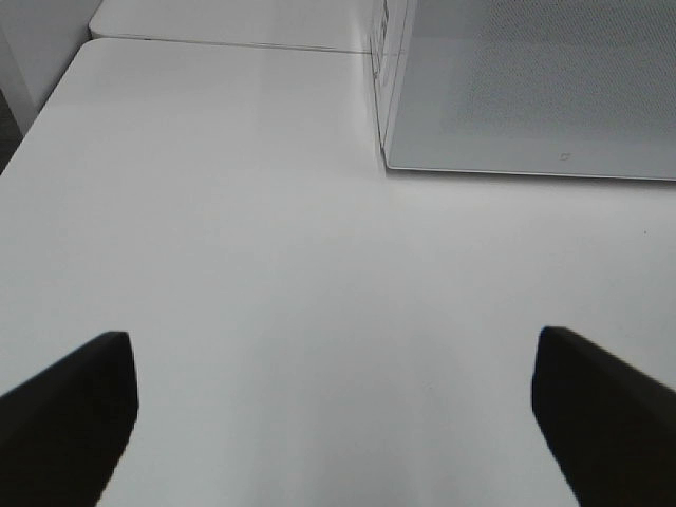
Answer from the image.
Can you estimate how far the spot at pixel (636, 173) is from the table located at (244, 211)? Answer in inches. Answer: I'd say 14.8 inches.
closer to camera: the spot at pixel (636, 173) or the spot at pixel (350, 369)? Answer: The spot at pixel (350, 369) is nearer.
depth of the table located at (244, 211)
Answer in inches. Answer: That's 18.6 inches.
Calculate the distance from the spot at pixel (659, 368) to the microwave located at (528, 86). Answer in inches. Answer: About 9.4 inches.
Judging from the image, how far is the spot at pixel (269, 399) from the spot at pixel (627, 82)? Answer in inches. Answer: Roughly 14.9 inches in a straight line.
Now find how far the spot at pixel (368, 367) is from the spot at pixel (350, 369). Answer in inches. Answer: About 0.5 inches, straight-line.
